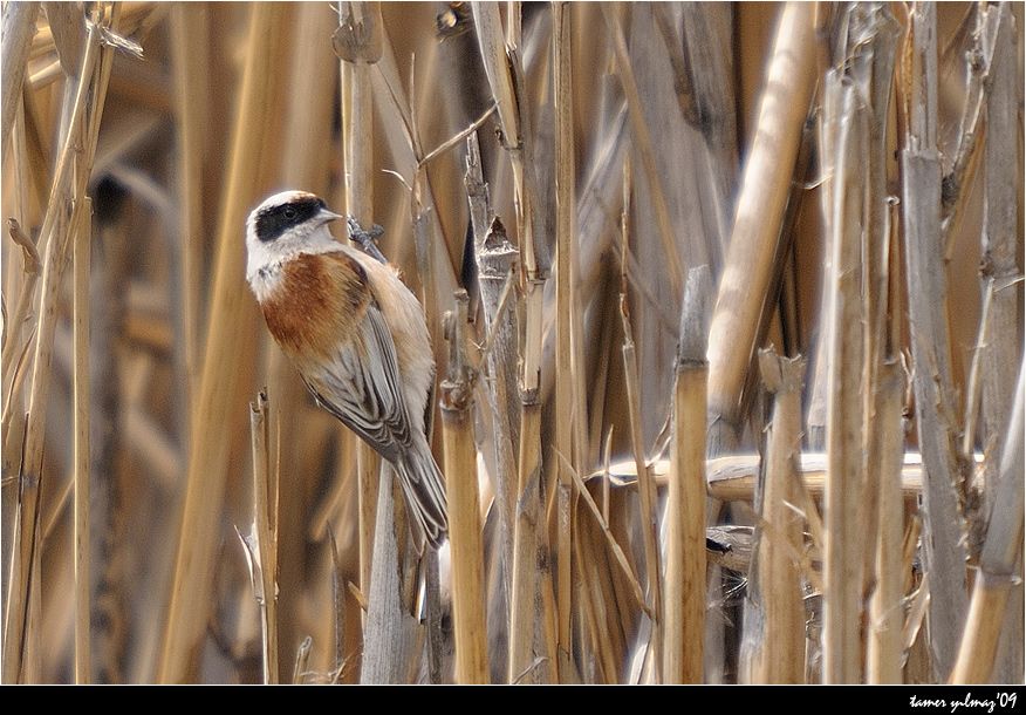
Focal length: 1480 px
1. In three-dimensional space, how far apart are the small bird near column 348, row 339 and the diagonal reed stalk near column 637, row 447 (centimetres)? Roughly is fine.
10 centimetres
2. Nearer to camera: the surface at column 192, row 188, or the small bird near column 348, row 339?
the small bird near column 348, row 339
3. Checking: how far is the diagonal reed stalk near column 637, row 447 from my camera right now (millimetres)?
393 millimetres
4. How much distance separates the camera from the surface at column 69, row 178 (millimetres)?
430 millimetres
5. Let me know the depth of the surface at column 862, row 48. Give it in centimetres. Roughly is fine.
32 centimetres
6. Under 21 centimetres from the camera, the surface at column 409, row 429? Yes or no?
no
